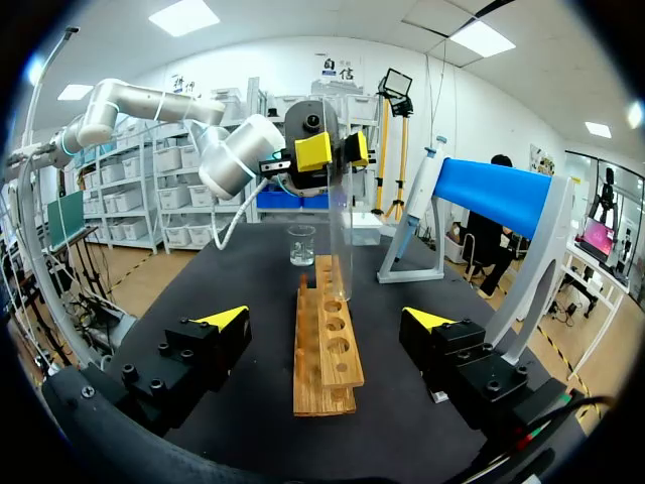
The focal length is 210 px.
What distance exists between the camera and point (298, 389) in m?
0.196

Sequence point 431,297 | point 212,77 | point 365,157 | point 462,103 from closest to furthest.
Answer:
point 365,157, point 431,297, point 212,77, point 462,103

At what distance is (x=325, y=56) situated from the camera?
5.965 ft

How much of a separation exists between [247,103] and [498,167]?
198.5cm

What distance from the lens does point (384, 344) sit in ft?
0.917

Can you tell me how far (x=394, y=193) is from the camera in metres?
2.451

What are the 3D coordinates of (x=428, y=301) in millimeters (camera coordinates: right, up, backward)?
(199, -128, -369)

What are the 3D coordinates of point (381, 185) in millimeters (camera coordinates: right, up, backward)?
(477, 452, -1784)

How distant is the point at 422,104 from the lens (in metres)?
2.072

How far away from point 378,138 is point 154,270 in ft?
8.408

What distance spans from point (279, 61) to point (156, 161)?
69.82 inches

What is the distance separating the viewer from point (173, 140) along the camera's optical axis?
1965 millimetres

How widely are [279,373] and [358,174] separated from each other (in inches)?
92.41

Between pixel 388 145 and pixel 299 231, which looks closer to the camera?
pixel 299 231

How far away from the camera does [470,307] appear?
34.0 centimetres

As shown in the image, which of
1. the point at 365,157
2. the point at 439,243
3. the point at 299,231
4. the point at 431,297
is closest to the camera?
the point at 365,157

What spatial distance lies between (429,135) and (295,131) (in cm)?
265.2

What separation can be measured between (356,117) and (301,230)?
1.615m

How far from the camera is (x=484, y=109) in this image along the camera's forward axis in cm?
206.0

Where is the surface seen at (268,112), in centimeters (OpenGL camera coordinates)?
(-58.5, 124.7, -182.0)

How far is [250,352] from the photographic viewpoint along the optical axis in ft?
0.841

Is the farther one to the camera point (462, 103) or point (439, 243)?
point (462, 103)
